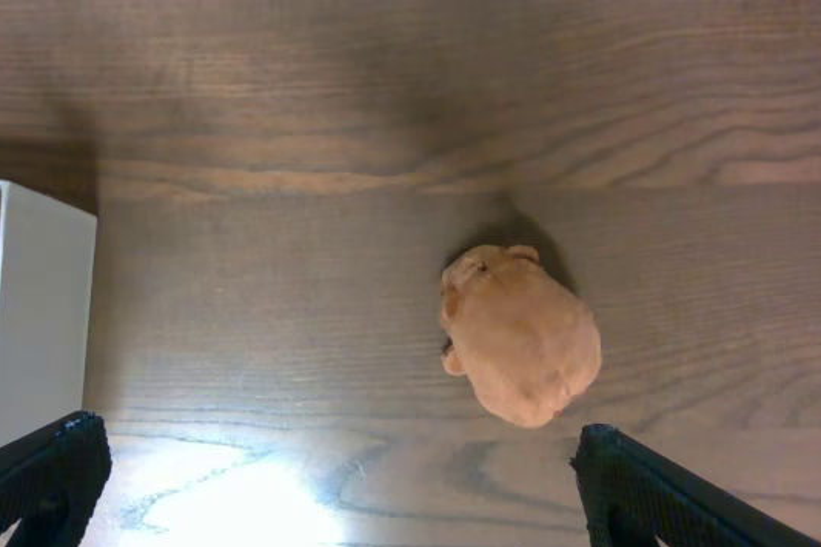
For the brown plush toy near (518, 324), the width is eleven centimetres.
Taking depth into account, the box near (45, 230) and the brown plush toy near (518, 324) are twenty-eight centimetres apart.
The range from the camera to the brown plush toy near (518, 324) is twenty-eight centimetres.
